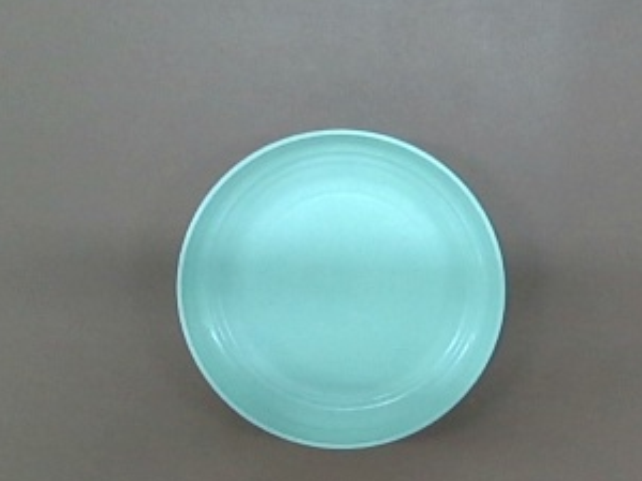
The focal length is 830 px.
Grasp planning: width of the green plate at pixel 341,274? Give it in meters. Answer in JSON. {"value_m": 0.197}
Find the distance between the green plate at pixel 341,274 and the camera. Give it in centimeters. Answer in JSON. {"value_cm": 52.1}
